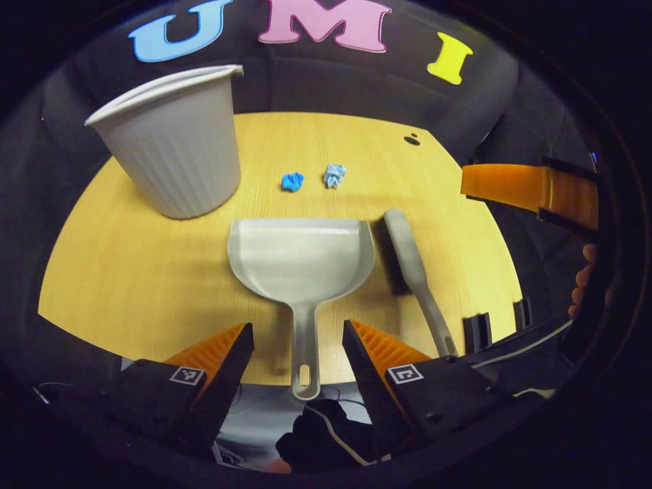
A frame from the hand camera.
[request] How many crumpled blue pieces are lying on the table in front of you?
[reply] There are two crumpled blue pieces on the table.
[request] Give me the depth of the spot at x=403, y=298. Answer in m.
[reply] From the lens, the spot at x=403, y=298 is about 0.275m away.
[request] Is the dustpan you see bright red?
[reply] No, the dustpan is grey.
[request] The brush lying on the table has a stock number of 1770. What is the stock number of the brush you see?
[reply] The brush's stock number is 1770.
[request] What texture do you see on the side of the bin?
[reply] The side of the bin has vertical ridges.
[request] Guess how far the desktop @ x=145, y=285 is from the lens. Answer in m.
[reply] From the viewpoint of this photo, the desktop @ x=145, y=285 is 0.221m away.
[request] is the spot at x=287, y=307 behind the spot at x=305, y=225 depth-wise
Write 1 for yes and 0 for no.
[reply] 0
